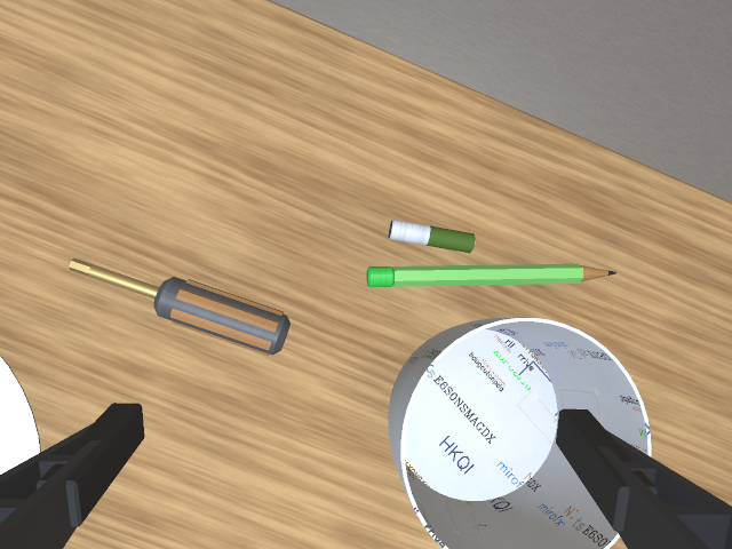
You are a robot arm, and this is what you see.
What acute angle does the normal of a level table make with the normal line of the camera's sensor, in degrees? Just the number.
7
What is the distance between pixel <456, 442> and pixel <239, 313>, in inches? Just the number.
5.0
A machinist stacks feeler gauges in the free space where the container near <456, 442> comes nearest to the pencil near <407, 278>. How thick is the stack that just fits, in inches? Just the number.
0.8
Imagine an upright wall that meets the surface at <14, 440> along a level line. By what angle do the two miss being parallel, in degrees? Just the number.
74
